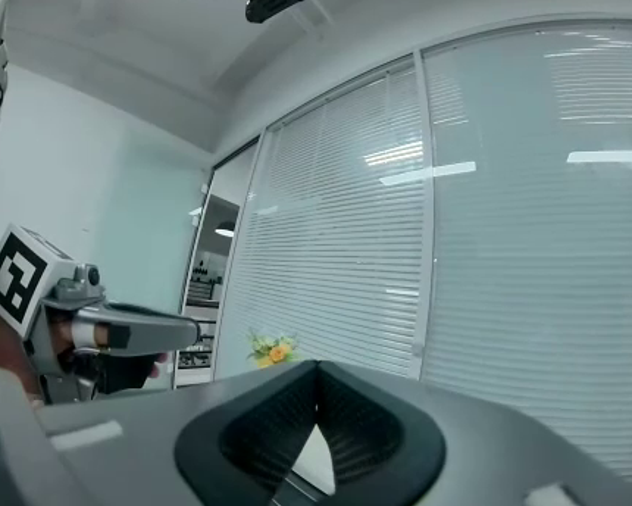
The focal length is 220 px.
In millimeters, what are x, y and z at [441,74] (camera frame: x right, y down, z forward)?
(484, -692, 654)

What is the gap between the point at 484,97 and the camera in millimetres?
533

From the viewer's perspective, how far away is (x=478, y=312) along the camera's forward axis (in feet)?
1.516

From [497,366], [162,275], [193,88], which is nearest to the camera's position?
[497,366]

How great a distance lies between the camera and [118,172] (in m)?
1.437

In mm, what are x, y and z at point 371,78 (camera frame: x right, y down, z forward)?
(268, -853, 909)

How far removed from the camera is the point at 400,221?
67.2cm

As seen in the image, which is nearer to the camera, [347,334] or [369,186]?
[347,334]

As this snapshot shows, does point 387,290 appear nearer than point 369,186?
Yes

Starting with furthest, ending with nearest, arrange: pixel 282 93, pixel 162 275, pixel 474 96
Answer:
1. pixel 162 275
2. pixel 282 93
3. pixel 474 96

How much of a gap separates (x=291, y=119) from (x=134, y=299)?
6.009 ft

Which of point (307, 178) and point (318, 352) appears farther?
point (307, 178)

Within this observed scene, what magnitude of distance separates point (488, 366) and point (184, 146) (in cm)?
256.4

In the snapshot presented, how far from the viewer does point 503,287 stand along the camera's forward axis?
434 mm

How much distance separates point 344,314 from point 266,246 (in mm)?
557

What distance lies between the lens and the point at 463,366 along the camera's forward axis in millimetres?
450

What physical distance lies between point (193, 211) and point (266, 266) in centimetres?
133.7

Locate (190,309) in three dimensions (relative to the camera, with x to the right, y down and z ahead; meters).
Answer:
(-1.272, 0.571, 2.038)

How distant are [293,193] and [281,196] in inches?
3.46

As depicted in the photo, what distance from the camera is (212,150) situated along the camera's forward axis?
2.095 meters

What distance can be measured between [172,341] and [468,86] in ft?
3.329

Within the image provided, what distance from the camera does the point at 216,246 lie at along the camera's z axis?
88.47 inches

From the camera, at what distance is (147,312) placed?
16.4cm
